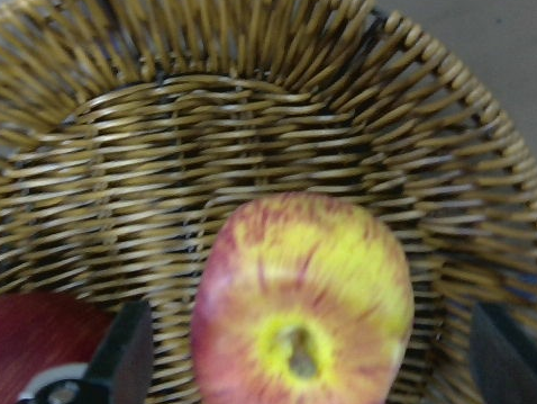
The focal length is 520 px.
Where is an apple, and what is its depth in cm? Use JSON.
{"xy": [298, 307], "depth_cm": 12.2}
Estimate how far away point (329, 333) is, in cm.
12.3
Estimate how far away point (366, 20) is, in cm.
15.3
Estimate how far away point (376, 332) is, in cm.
12.4
